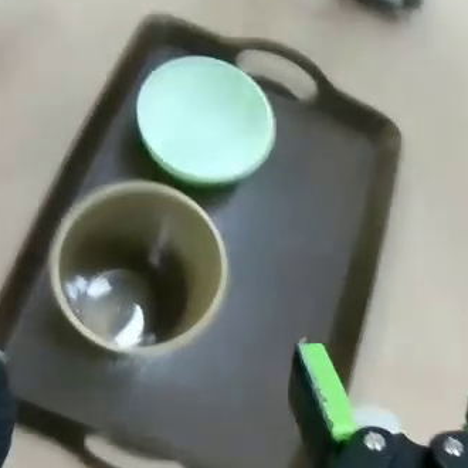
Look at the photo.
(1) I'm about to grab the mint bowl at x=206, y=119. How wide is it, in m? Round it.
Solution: 0.12
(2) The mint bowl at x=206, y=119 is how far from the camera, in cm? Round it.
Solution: 42
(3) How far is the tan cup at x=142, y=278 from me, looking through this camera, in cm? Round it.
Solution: 41
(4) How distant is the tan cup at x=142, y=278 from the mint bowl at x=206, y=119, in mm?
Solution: 141
